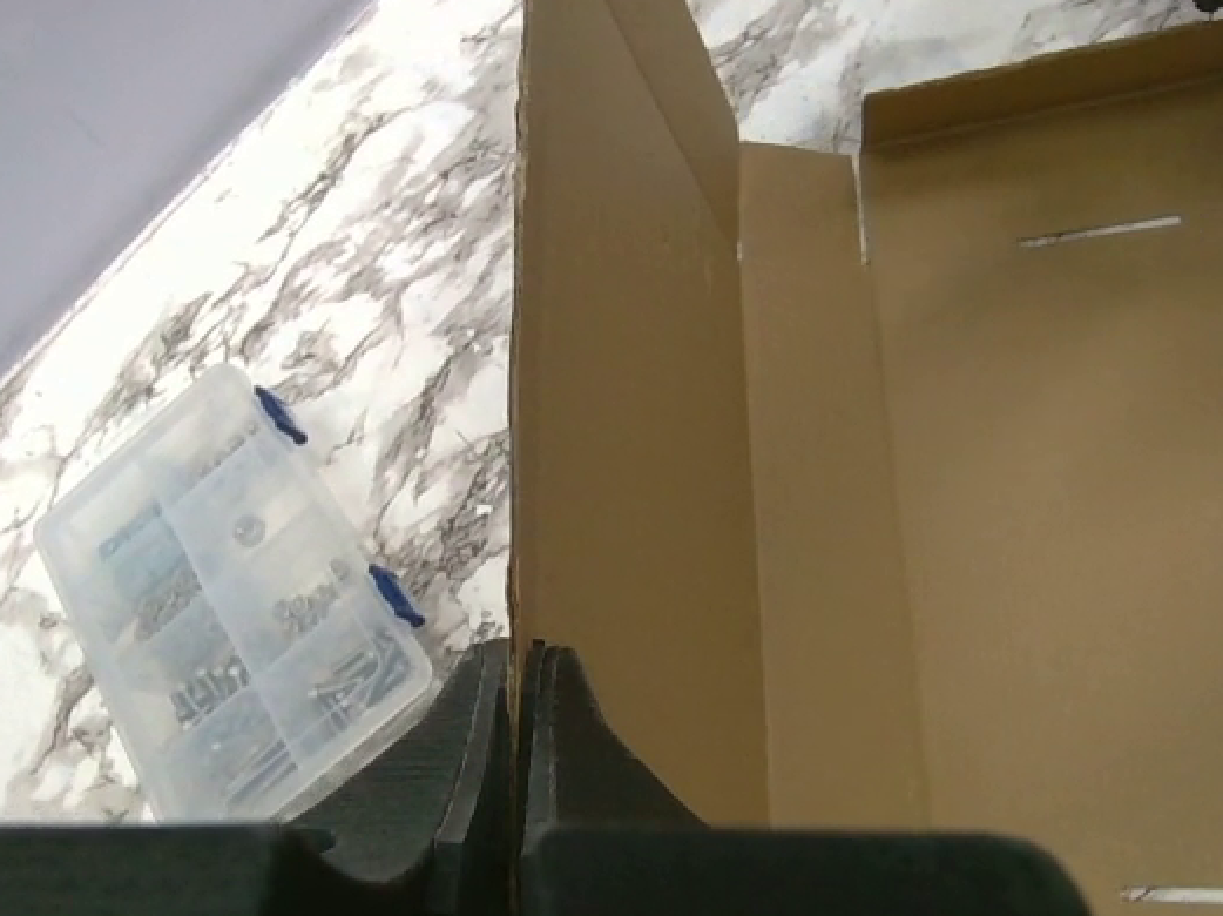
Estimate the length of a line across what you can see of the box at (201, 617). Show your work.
Physical size: about 13.8 cm
Edge pixels: (96, 680), (351, 530)
Size in pixels = sqrt((351 - 96)^2 + (680 - 530)^2) = 296 px
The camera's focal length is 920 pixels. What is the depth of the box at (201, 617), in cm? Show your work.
Distance = focal length * physical size / size in pixels = 920 * 13.8 / 296 = 42.9 cm
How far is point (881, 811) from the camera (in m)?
0.335
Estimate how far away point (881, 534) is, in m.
0.363
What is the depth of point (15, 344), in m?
0.561
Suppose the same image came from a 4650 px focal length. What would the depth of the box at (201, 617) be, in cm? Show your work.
Distance = focal length * physical size / size in pixels = 4650 * 13.8 / 296 = 216.8 cm
